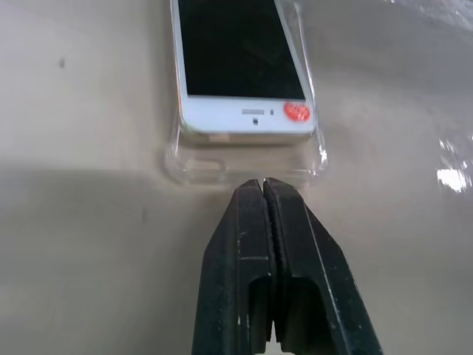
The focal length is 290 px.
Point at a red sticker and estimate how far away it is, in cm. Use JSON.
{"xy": [297, 112], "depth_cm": 11.6}
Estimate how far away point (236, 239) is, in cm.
6.6
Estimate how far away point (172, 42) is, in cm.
12.4
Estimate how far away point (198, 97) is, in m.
0.108
